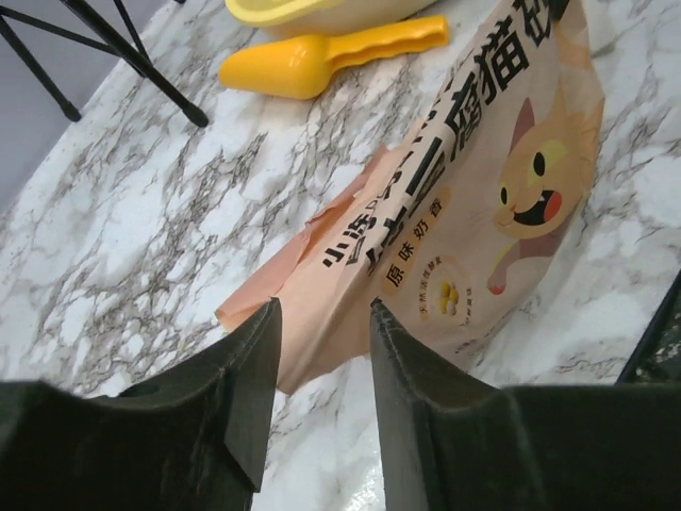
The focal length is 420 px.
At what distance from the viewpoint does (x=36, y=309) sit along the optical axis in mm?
487

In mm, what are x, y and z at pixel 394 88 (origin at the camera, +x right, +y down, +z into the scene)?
(49, -166, 402)

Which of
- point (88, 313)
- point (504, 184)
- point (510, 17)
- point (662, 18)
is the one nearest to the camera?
point (510, 17)

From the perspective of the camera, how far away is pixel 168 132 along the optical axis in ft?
1.650

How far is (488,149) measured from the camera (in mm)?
189

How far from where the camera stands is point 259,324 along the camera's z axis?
12.1 centimetres

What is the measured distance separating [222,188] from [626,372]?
38.5 cm

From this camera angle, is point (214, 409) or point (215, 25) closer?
point (214, 409)

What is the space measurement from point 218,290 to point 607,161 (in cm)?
34.6

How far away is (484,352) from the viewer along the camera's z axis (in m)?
0.297

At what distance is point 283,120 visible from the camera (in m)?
0.441

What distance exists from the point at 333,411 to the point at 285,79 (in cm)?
30.6

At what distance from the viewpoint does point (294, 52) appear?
15.33 inches

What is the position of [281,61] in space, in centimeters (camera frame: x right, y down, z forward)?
(-5.9, -18.9, 39.3)

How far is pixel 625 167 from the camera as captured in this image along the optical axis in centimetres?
30.4

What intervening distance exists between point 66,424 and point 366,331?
13.6cm

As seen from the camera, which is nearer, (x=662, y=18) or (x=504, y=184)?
(x=504, y=184)

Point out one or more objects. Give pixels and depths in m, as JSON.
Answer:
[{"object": "tan paper bag", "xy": [478, 192], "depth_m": 0.194}]
